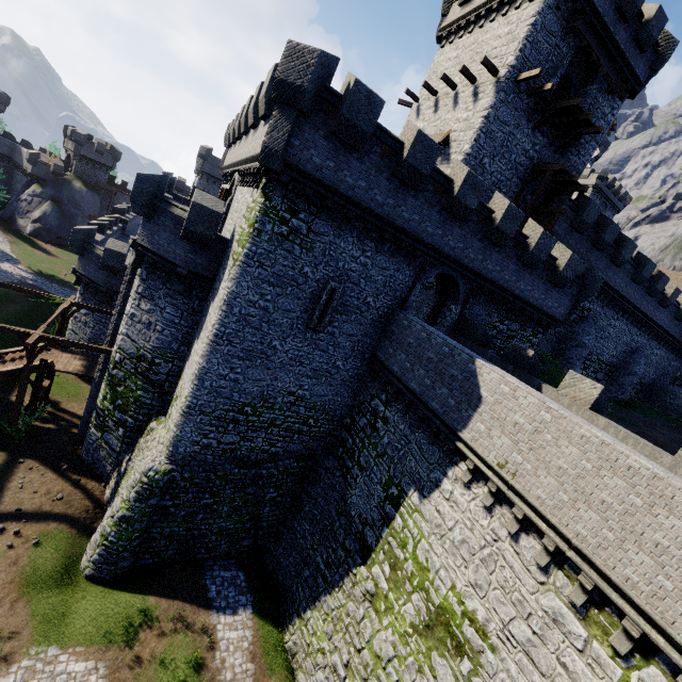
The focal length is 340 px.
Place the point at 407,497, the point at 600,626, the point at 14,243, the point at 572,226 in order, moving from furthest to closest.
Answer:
the point at 14,243 → the point at 572,226 → the point at 407,497 → the point at 600,626

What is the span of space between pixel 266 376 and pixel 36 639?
12.7 m

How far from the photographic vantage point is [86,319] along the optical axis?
27.2 metres

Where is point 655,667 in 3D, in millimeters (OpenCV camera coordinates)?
(6529, 6772, 7070)

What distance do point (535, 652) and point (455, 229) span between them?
49.9 feet

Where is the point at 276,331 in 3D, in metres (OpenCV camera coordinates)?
(-2.90, -0.41, 15.31)

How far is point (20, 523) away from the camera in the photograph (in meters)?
15.9

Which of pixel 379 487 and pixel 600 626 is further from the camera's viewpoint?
pixel 379 487

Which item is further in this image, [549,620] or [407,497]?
[407,497]

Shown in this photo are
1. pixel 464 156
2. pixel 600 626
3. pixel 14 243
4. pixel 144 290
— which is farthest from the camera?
pixel 14 243

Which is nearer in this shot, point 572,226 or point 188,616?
point 188,616

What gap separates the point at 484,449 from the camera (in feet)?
36.1

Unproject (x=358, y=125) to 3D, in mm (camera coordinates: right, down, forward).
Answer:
(630, -7732, 12219)

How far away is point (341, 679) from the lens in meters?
13.1

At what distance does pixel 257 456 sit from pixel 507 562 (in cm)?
1203

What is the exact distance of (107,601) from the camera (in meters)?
14.6

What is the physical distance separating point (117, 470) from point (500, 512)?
20.0 m

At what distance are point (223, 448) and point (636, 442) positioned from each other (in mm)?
16452

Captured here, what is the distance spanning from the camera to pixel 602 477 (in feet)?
27.1

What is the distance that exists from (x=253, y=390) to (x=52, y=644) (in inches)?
458

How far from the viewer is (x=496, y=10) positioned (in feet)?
70.0

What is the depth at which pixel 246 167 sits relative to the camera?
53.5 ft

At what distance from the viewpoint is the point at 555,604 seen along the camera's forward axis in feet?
28.7
